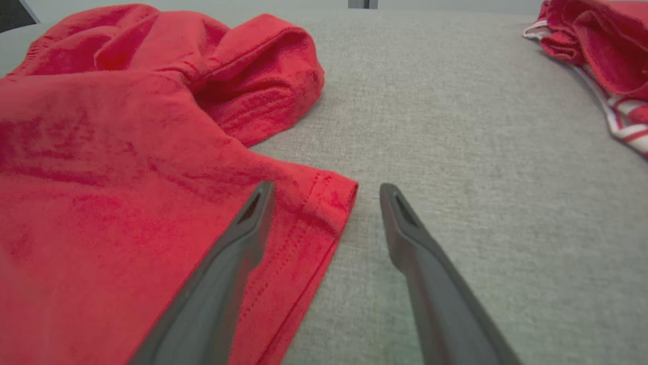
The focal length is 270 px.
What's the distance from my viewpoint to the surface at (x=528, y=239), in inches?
4.1 in
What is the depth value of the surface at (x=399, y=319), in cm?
9.3 cm
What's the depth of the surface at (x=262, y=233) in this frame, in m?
0.087 m
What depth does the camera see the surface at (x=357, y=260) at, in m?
0.106 m
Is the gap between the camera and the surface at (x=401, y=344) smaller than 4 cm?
No
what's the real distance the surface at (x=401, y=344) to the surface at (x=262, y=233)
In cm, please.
6.0 cm
